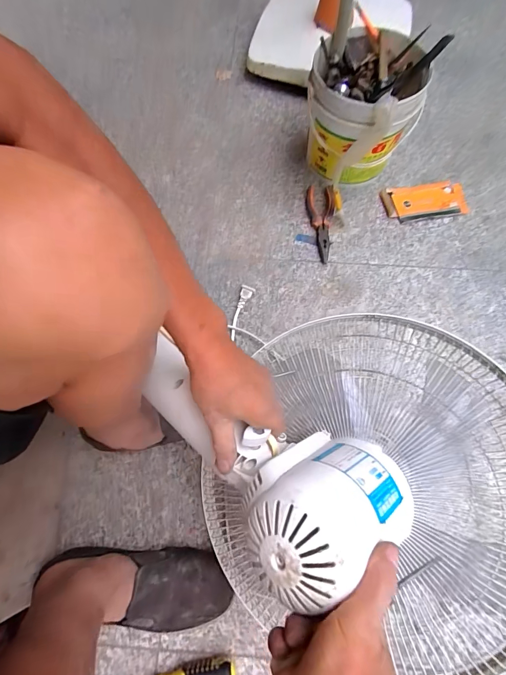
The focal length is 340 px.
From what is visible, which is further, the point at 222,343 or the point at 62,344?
the point at 222,343

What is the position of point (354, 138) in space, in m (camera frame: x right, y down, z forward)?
(0.171, -0.335, 0.579)

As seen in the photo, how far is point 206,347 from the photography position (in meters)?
0.306

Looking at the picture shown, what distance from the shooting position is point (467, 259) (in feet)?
2.128

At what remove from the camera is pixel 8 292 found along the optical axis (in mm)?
135

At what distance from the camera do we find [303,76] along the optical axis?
742 mm

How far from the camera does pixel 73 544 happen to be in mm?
508

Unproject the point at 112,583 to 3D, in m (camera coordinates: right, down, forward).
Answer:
(-0.161, 0.282, 0.394)

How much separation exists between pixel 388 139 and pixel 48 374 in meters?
0.659

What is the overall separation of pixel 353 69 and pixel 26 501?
2.739 ft

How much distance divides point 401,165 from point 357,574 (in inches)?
29.67

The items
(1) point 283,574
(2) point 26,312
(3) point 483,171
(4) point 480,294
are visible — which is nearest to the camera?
(2) point 26,312

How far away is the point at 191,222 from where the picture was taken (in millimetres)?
715

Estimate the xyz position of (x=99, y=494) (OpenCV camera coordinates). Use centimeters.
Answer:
(-23.2, 23.8, 51.9)

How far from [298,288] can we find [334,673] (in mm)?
536

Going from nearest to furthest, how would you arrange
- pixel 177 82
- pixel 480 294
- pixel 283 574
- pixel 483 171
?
pixel 283 574
pixel 480 294
pixel 483 171
pixel 177 82

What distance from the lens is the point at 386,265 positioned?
654 mm

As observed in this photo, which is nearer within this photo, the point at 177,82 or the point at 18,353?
the point at 18,353

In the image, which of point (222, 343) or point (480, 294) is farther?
point (480, 294)

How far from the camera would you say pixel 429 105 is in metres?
0.760

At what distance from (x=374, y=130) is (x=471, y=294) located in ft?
1.100

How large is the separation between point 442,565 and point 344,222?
57.4cm

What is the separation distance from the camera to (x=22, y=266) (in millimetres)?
133
